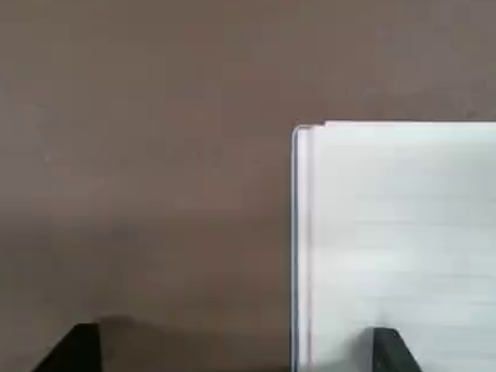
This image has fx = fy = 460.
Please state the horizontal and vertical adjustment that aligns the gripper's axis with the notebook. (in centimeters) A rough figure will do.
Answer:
8cm right, 3cm up.
